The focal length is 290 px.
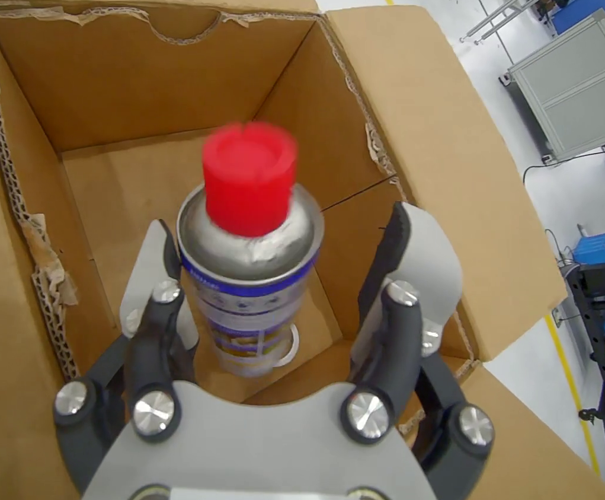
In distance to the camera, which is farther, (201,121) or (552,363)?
(552,363)

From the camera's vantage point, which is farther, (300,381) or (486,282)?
(300,381)

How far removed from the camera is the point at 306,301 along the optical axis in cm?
33.4

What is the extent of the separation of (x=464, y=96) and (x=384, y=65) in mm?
83

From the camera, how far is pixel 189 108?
10.06 inches

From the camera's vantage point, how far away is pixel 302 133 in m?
0.282

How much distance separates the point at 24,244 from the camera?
107 millimetres

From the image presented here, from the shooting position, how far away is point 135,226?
256 millimetres

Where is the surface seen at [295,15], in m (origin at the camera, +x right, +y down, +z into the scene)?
(-0.004, -0.186, 0.202)

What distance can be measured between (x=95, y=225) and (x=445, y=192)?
0.992ft

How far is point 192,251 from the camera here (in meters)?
0.103

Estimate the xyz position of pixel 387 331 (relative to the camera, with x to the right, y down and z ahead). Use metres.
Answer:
(0.021, 0.021, 0.077)

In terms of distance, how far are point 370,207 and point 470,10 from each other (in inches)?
152.54

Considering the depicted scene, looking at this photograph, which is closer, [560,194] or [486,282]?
[486,282]

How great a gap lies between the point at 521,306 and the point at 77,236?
0.355 metres

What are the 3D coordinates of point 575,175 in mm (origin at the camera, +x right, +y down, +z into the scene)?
(2916, -780, 3007)

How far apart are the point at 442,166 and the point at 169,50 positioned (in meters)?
0.226

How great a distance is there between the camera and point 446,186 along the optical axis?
223 mm

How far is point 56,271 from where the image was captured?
11.4cm

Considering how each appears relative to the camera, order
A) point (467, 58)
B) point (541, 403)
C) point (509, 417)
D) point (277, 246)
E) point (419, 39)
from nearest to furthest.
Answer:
1. point (277, 246)
2. point (509, 417)
3. point (419, 39)
4. point (541, 403)
5. point (467, 58)

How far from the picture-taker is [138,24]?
0.494 ft

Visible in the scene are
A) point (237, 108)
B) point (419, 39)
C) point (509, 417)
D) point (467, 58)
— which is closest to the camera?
point (509, 417)

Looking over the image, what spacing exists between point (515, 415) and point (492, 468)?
0.043 m
